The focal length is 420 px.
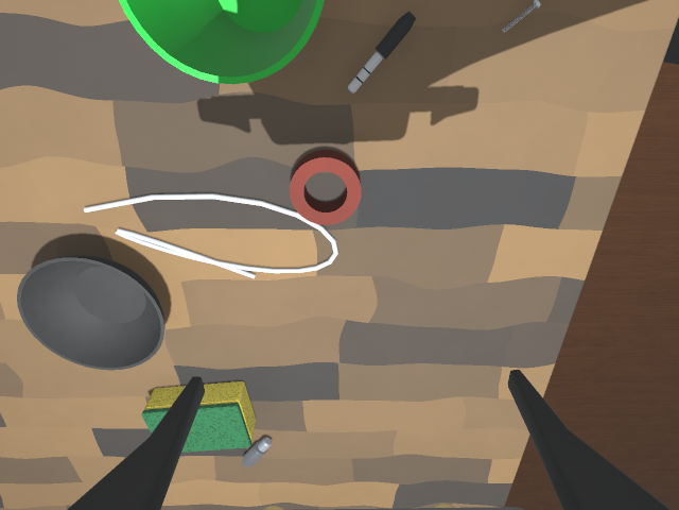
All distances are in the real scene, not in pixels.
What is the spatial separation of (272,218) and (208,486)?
379 mm

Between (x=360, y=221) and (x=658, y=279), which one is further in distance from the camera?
(x=658, y=279)

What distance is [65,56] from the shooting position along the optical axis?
11.16 inches

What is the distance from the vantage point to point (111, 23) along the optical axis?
27.4cm

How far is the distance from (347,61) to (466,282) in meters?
0.207

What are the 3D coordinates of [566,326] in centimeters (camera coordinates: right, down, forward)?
(21.3, 6.7, 39.9)

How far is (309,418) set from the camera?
463 millimetres

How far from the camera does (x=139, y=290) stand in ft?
1.225

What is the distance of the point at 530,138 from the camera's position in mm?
311

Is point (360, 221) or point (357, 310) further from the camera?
point (357, 310)

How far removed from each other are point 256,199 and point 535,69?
219mm

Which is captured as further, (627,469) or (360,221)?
(627,469)

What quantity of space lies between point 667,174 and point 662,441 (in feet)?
3.948

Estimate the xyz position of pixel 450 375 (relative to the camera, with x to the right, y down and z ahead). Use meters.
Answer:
(0.112, 0.122, 0.431)

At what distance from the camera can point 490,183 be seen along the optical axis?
12.91 inches

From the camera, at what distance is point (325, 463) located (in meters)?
0.503

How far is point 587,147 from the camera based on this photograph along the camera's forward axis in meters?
0.314
